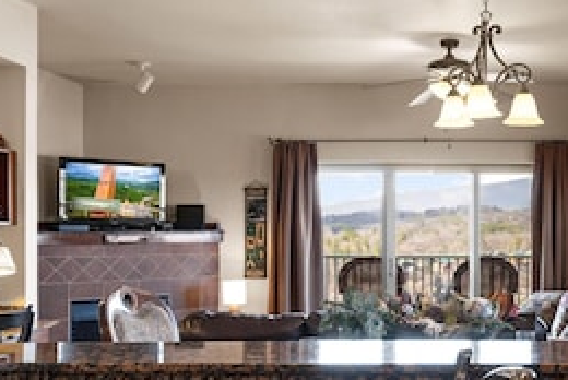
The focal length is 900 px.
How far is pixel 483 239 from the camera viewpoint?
26.9 feet

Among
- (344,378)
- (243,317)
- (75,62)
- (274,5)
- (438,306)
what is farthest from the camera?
(75,62)

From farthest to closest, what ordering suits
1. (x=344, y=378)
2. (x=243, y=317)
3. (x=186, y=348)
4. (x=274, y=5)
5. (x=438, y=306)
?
(x=274, y=5), (x=438, y=306), (x=243, y=317), (x=186, y=348), (x=344, y=378)

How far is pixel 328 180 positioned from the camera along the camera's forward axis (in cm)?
848

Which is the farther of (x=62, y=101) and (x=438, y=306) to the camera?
(x=62, y=101)

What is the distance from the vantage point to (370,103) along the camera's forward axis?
8.33 m

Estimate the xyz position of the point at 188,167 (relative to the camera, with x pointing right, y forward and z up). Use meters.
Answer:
(-0.85, 8.61, 0.20)

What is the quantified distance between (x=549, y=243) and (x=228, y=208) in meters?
2.97

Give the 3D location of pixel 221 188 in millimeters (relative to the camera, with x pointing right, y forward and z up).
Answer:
(-552, 8544, 0)

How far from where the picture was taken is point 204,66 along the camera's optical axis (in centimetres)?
777

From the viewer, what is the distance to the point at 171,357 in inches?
66.3

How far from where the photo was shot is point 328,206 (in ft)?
27.8

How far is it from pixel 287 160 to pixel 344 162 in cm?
52

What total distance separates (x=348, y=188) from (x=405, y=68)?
1411 millimetres

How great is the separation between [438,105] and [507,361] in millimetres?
6901

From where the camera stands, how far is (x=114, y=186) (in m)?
7.96

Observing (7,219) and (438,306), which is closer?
(438,306)

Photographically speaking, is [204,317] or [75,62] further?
[75,62]

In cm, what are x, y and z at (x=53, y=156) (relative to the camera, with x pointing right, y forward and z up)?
(-197, 835, 27)

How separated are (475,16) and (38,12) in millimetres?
2786

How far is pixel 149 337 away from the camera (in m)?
3.33

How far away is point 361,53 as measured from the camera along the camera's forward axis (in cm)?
700

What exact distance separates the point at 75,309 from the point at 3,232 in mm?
1129
